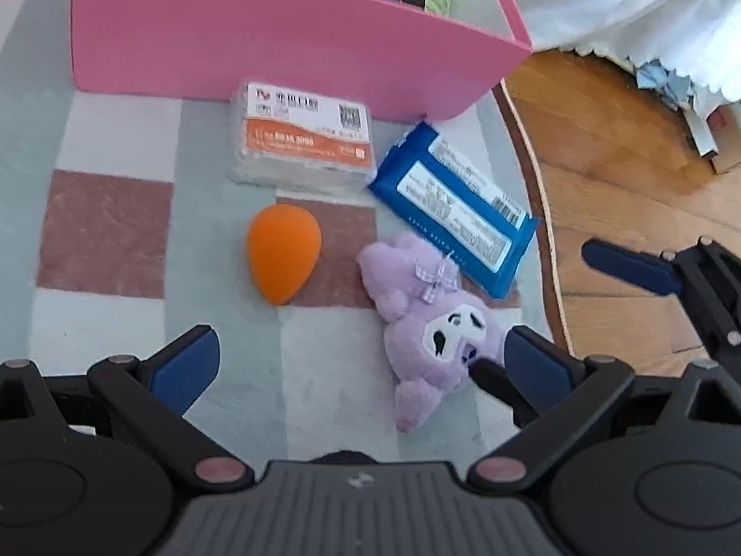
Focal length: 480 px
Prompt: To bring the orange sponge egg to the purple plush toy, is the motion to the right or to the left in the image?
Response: Right

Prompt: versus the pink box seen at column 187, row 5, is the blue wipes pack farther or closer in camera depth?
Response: Farther

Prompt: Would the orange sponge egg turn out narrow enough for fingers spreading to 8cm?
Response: Yes

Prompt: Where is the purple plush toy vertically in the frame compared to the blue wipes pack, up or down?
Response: Down

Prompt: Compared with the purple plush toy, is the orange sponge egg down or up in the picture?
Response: Up

